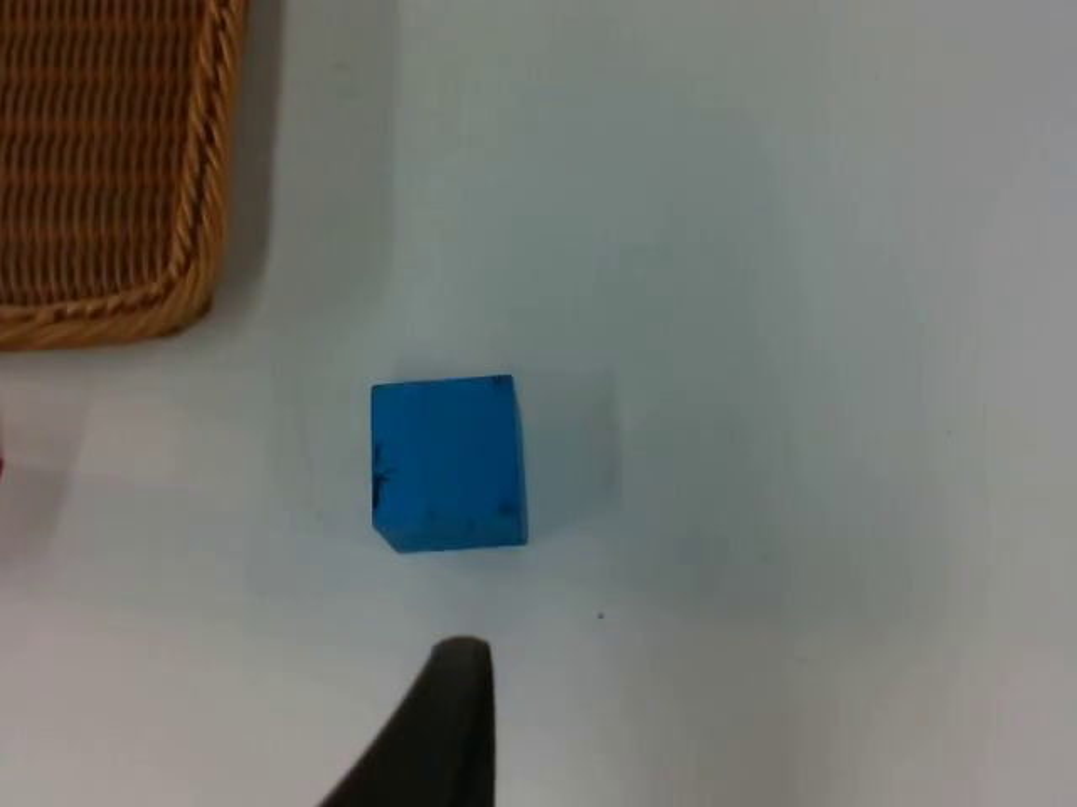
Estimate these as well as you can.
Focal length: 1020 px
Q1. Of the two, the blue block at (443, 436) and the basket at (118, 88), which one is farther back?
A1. the basket

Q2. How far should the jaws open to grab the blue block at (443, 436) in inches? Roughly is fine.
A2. ~2 inches

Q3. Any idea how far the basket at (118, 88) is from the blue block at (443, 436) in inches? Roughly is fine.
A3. ~9 inches

